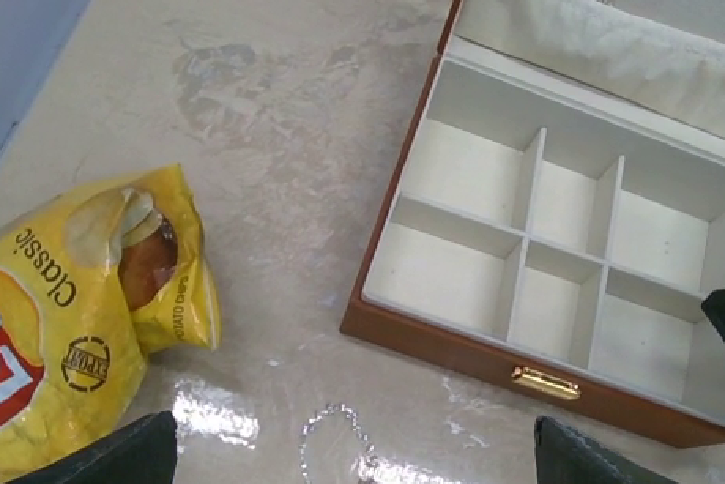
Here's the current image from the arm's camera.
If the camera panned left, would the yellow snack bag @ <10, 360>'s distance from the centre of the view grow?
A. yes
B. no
B.
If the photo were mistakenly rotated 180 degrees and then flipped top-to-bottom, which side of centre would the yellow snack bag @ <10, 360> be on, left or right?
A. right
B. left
A.
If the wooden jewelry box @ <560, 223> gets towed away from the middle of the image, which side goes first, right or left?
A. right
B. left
A.
